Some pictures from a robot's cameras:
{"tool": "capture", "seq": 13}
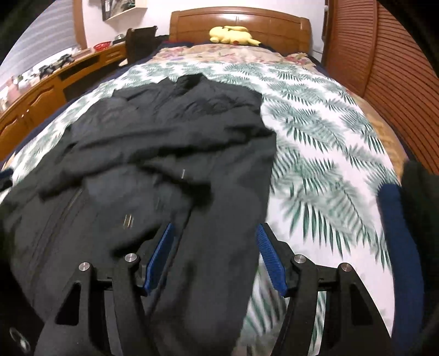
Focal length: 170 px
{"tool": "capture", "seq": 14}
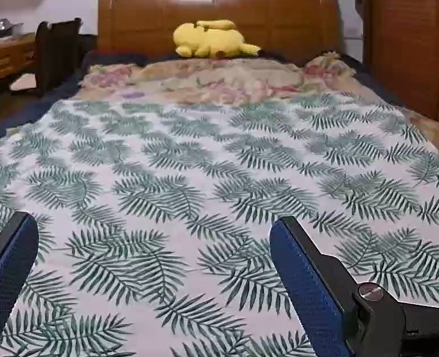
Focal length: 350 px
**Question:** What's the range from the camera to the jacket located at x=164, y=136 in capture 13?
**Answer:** Approx. 0.240m

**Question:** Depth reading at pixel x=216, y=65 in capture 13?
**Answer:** Approx. 0.720m

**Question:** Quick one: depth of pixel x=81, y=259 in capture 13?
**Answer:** Approx. 0.131m

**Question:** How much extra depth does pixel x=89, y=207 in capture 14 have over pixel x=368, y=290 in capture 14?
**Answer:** Approx. 0.533m

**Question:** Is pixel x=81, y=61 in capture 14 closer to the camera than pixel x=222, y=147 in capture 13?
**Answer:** No

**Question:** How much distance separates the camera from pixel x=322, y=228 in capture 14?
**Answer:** Approx. 0.565m

